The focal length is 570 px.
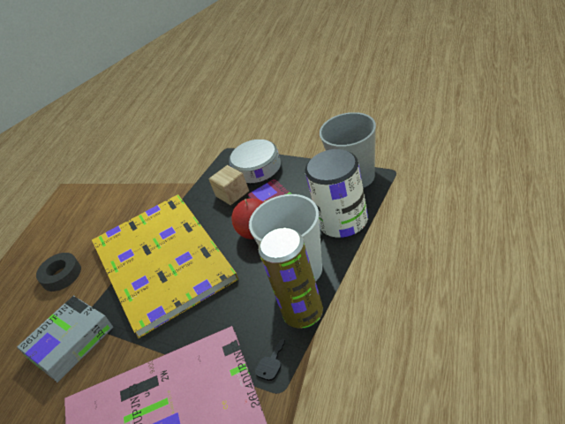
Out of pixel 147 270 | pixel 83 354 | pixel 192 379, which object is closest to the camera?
pixel 192 379

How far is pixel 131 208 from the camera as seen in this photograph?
3.231ft

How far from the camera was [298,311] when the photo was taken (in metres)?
0.69

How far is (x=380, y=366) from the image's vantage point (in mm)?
1570

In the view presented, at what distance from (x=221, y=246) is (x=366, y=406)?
0.84 meters

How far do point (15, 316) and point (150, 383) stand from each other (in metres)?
0.29

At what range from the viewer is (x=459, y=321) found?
1.61m

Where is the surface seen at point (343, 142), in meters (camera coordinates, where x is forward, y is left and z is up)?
(0.902, -0.098, 0.111)

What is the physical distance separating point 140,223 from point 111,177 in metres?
1.73

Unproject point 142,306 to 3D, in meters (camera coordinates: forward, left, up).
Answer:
(0.789, 0.194, -0.131)

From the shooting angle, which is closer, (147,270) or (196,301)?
(196,301)

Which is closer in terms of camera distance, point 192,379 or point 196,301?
point 192,379

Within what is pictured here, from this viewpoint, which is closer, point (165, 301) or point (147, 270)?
point (165, 301)

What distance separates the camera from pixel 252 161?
0.94 meters

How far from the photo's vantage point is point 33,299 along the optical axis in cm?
87.1

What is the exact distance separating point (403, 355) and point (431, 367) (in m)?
0.08

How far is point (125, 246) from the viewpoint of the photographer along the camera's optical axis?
890mm

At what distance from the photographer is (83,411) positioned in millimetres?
687

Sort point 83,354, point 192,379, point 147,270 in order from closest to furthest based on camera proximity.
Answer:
point 192,379 → point 83,354 → point 147,270

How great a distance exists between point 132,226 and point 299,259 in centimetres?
38.7

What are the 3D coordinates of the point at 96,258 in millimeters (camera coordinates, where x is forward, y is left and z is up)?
(909, 296, -74)

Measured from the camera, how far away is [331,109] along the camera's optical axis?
256.3 cm

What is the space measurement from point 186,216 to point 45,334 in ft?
0.88
